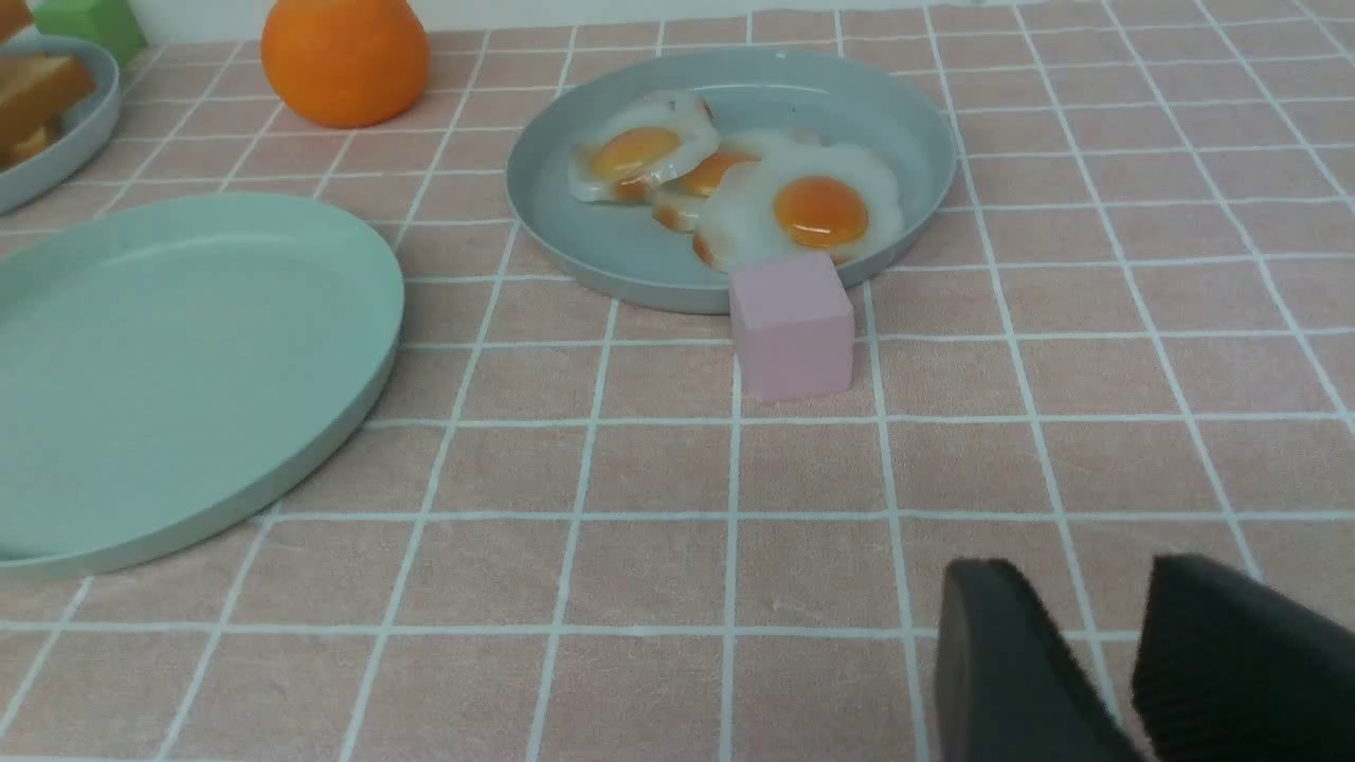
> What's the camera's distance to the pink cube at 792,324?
~299 millimetres
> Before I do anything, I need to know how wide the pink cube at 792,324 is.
~38 millimetres
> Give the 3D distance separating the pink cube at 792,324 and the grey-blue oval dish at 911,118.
~174 millimetres
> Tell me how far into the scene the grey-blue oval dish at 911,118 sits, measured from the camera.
~425 millimetres
